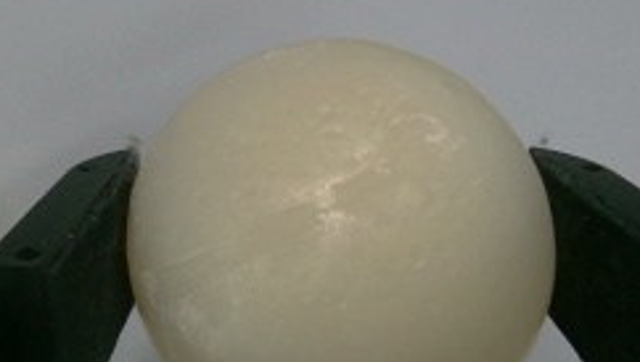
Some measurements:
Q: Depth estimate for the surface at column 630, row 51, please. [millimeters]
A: about 209 millimeters
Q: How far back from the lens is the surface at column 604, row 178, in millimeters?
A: about 88 millimeters
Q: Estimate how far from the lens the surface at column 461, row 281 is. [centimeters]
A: about 7.5 centimeters
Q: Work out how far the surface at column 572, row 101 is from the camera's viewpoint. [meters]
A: about 0.197 meters
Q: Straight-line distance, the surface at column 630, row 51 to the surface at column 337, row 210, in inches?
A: about 7.0 inches
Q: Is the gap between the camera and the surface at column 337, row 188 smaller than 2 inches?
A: no
